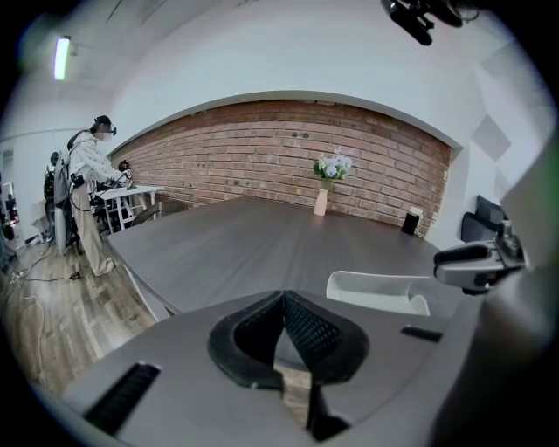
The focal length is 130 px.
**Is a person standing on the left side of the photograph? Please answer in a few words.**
Yes, a person is standing there.

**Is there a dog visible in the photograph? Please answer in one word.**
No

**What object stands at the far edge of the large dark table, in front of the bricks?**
It is a vase holding flowers.

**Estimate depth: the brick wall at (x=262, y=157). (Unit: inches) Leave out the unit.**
32.7

